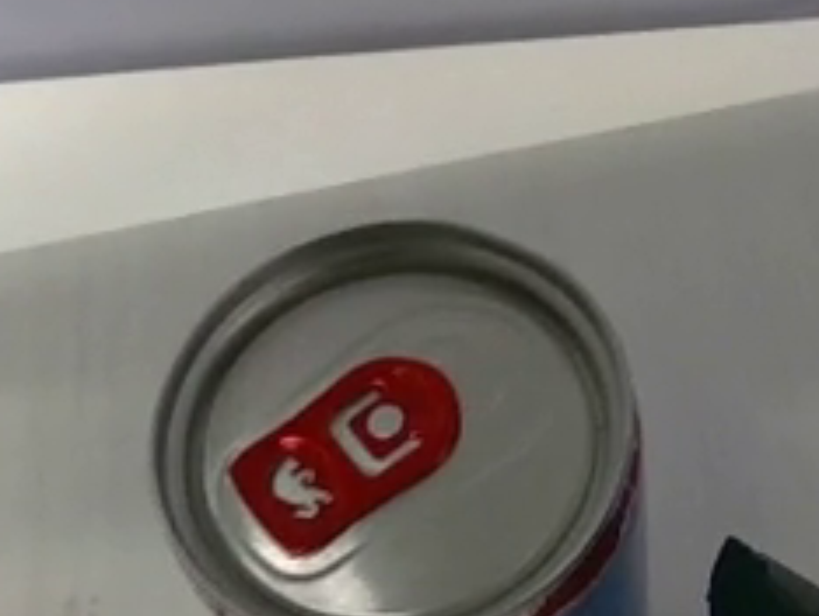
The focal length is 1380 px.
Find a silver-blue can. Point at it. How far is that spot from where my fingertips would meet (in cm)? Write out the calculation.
Where the fingertips would meet: at (319, 583), depth ≈ 14.9 cm
Silver-blue can: at (411, 544), depth ≈ 13.7 cm
Forward = object depth - fingertip depth = 13.7 - 14.9 = -1.2 cm
Right of the fingertips ≈ 1.0 cm
Down from the fingertips ≈ -0.5 cm
Total distance = √(forward² + right² + down²) = √((-1.2)² + 1.0² + (-0.5)²) = 1.6 cm
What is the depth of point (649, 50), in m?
0.418
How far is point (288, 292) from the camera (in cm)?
15.2
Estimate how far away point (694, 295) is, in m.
0.300
